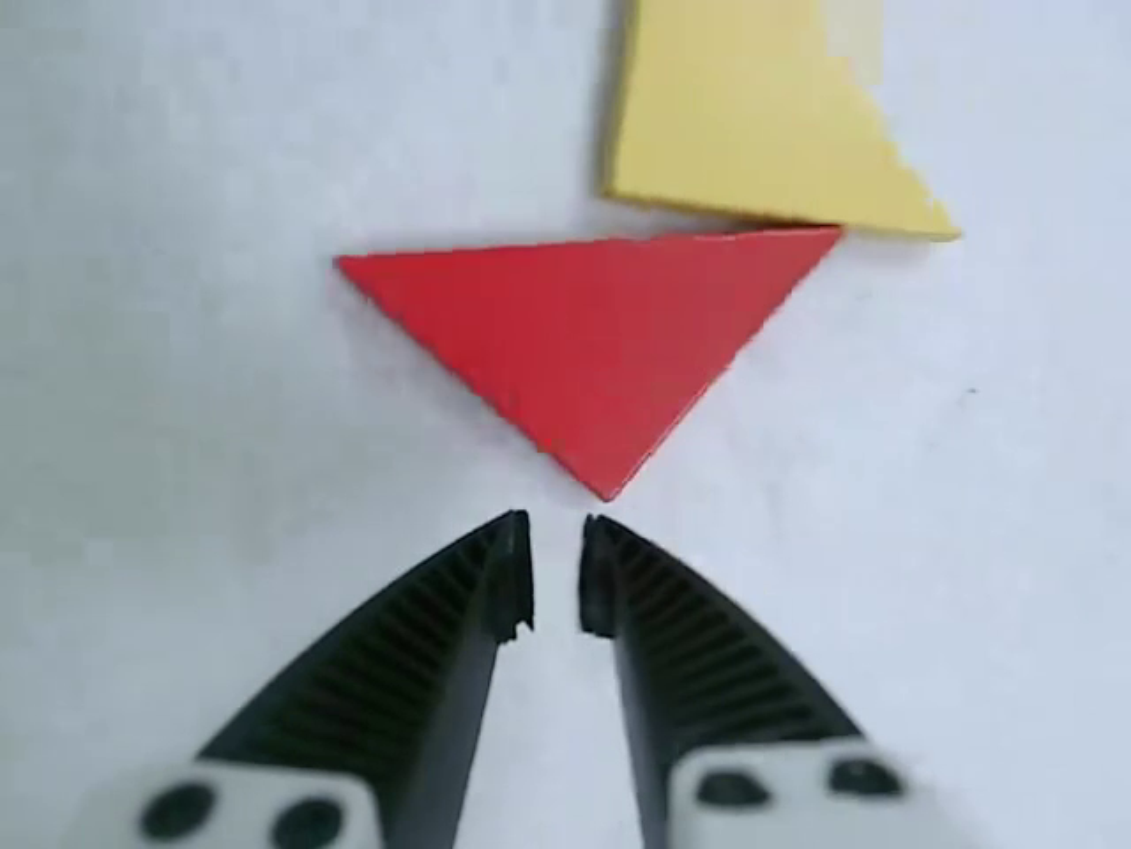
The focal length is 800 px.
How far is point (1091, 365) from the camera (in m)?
0.164
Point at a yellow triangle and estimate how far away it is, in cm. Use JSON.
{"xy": [744, 122], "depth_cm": 15.0}
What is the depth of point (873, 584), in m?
0.164
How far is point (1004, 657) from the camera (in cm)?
16.8
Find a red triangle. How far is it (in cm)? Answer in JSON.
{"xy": [591, 340], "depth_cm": 15.0}
